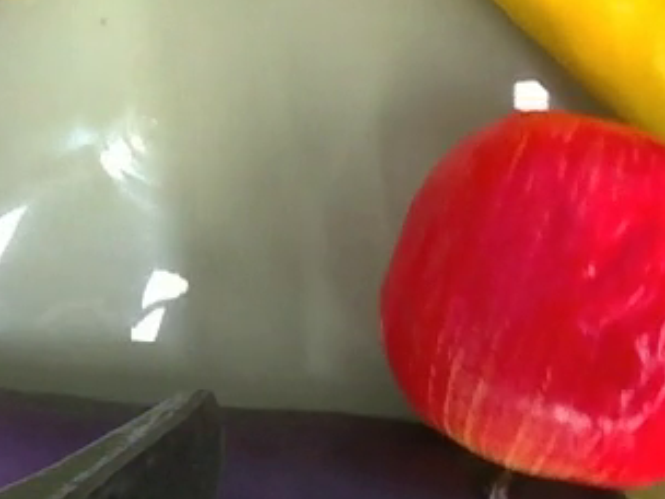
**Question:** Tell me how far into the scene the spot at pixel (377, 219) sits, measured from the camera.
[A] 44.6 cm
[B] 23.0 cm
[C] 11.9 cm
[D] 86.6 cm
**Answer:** B

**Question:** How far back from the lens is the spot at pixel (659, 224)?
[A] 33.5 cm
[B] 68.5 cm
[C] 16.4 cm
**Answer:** C

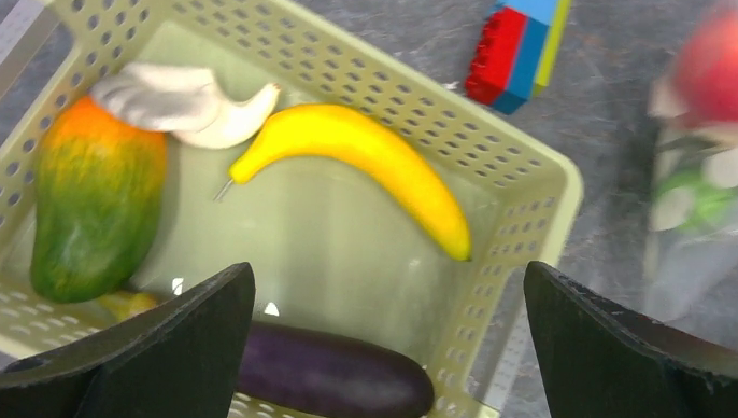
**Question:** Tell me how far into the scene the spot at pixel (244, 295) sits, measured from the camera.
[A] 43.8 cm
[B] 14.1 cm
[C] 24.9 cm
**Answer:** B

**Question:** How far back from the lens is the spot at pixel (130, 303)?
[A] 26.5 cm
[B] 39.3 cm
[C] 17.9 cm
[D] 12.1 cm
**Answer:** A

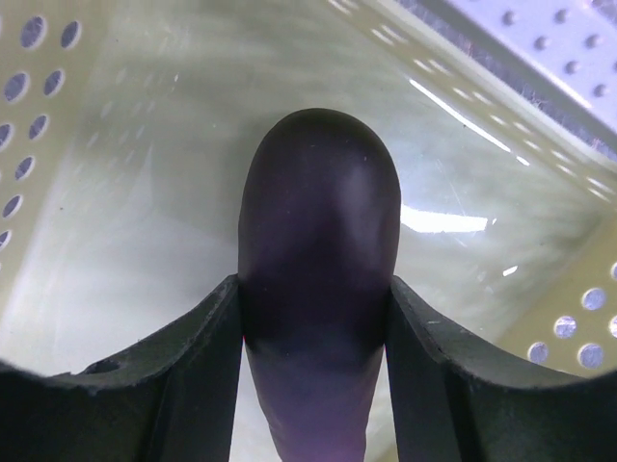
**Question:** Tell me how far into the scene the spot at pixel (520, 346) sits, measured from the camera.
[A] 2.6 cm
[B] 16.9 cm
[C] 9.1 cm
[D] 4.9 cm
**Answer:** B

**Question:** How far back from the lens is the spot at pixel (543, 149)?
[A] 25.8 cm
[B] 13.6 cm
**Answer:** B

